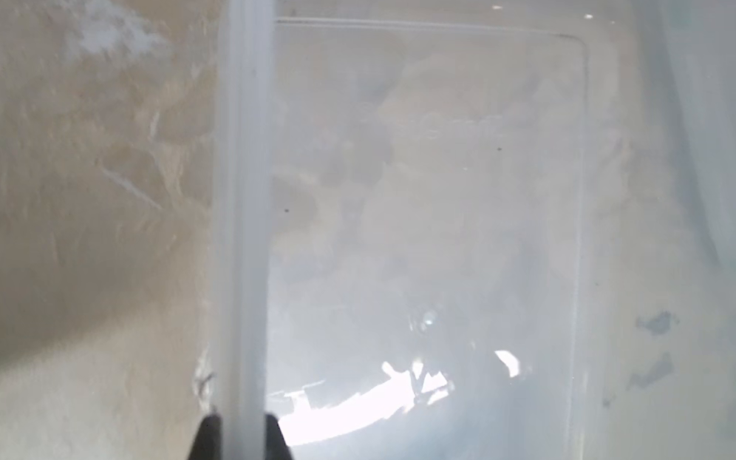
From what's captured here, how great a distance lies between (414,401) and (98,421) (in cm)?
9.7

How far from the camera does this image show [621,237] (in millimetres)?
217

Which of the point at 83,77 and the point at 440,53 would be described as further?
the point at 440,53

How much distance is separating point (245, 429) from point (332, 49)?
3.99 inches

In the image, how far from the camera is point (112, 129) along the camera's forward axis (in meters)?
0.112

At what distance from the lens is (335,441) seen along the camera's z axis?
161mm

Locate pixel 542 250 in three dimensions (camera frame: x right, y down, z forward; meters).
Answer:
(0.057, 0.005, 0.196)

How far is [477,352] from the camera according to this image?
0.613 ft

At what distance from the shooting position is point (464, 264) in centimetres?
17.9

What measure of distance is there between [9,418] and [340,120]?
11.3 cm

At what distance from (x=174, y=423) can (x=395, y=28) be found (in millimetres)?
125

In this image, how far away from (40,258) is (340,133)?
0.290 ft

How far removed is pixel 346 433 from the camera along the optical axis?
6.39 inches

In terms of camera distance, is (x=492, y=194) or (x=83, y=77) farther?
(x=492, y=194)

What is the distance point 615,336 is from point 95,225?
0.630 feet

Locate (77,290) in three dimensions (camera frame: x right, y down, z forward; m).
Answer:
(-0.072, 0.015, 0.113)

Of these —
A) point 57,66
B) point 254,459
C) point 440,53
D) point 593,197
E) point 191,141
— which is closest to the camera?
point 254,459

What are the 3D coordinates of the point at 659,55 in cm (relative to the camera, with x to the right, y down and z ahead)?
(10.6, -6.4, 21.4)

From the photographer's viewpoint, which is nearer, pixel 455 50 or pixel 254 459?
pixel 254 459

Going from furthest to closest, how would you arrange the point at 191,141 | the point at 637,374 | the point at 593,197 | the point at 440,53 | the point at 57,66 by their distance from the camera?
the point at 637,374
the point at 593,197
the point at 440,53
the point at 191,141
the point at 57,66

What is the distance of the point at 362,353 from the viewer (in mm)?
162

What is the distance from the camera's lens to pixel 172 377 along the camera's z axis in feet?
0.425

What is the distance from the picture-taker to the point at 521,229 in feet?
0.625
